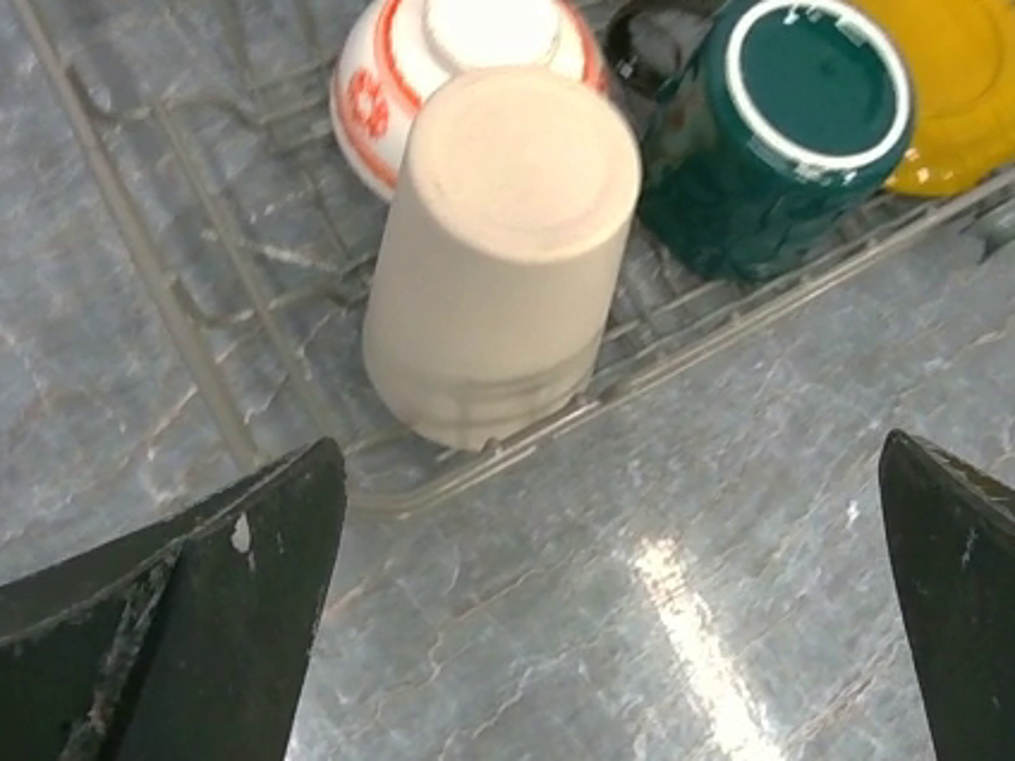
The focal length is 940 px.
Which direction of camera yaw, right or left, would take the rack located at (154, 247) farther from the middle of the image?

Right.

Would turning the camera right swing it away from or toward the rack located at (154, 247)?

Away from.

